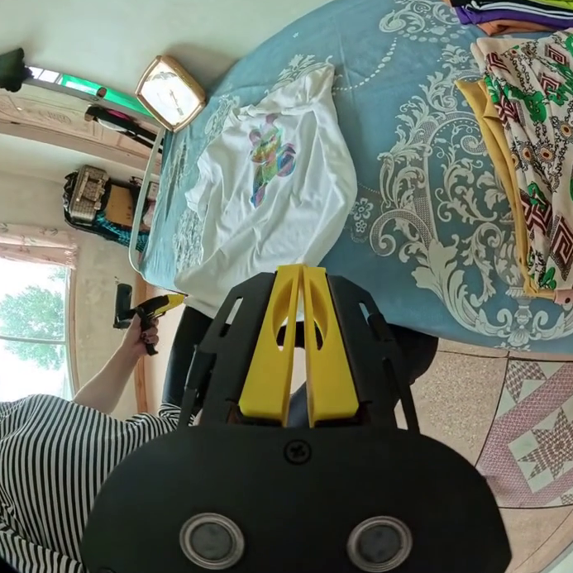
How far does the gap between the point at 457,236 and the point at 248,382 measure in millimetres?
300

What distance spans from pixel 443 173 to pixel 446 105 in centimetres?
13.1

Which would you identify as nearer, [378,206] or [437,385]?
[378,206]

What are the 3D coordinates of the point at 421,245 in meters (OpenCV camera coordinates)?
(0.180, -0.054, 0.274)

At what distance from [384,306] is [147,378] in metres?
3.904

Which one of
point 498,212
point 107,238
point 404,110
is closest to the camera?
point 498,212

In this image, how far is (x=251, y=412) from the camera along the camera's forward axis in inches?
2.41

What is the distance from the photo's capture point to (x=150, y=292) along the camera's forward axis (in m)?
3.019

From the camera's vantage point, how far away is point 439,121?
0.821 feet

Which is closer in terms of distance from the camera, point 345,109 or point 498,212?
point 498,212

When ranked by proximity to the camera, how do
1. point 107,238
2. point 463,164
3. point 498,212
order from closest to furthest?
point 498,212 → point 463,164 → point 107,238

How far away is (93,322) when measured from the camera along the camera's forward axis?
2.592 m

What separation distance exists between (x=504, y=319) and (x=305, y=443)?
292 millimetres

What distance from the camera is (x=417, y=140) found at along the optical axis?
0.913 feet

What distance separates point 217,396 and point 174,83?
1.351m

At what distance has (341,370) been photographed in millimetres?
70

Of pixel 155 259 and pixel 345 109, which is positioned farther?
pixel 155 259

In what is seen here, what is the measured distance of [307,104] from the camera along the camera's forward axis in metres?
0.429

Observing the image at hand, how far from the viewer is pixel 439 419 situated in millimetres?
646

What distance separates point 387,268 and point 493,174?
0.202 metres

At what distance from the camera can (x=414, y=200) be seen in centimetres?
28.3

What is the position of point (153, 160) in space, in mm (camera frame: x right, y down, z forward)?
(-789, -716, 1105)

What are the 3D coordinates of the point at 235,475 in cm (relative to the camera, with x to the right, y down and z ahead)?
(-1.2, 4.3, 4.2)
